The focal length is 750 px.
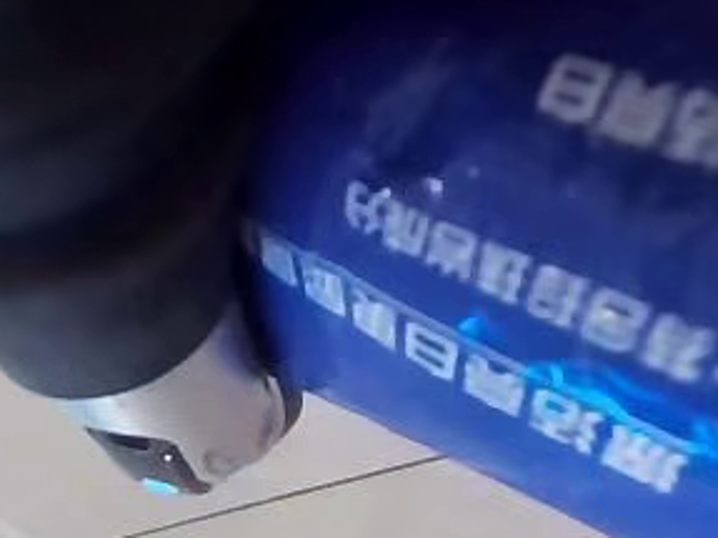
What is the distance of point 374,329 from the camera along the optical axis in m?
0.077

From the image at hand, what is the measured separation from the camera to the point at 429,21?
0.071 meters

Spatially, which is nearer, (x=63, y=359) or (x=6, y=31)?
(x=6, y=31)

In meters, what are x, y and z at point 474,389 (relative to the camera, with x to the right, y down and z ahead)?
(0.011, 0.012, 0.074)

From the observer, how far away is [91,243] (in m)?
0.068

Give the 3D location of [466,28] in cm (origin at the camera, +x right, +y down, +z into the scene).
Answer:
(0.9, -2.1, 7.1)

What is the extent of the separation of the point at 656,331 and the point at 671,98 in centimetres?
1.8

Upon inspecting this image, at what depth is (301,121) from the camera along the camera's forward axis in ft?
0.250

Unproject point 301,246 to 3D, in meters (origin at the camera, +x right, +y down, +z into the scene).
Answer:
(-0.006, -0.002, 0.079)

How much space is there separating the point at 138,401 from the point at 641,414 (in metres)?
0.052

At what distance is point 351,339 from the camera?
0.263 ft

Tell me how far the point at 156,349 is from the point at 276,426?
24 millimetres

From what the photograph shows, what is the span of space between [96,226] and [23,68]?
17 millimetres

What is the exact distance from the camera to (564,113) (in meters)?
0.066

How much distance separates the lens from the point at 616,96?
65 millimetres

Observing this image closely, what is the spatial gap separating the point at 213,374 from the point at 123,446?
0.69 inches

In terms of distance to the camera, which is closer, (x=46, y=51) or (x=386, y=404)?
(x=46, y=51)

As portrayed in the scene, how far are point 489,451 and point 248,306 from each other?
1.23 inches

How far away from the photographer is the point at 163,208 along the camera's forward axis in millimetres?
71

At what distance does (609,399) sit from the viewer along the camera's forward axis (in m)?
0.066
